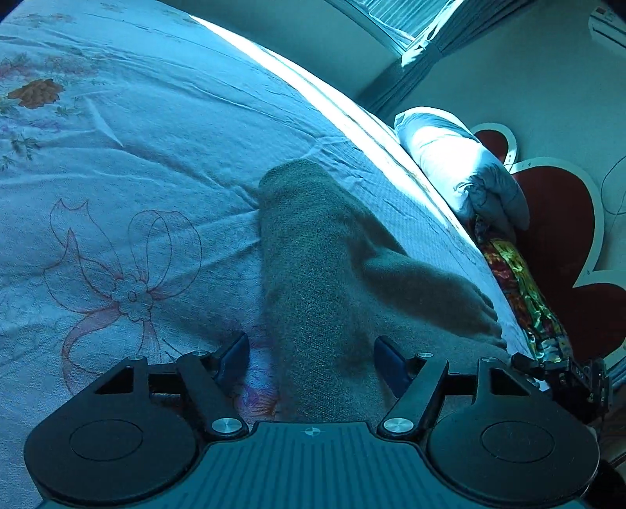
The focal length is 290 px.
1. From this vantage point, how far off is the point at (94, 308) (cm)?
I'd estimate 9 cm.
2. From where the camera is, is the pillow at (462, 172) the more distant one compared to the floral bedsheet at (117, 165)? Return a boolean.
true
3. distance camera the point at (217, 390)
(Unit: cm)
Its depth is about 8 cm.
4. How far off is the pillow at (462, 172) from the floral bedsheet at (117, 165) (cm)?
Best guess: 89 cm.
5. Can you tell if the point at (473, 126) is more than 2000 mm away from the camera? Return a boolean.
false
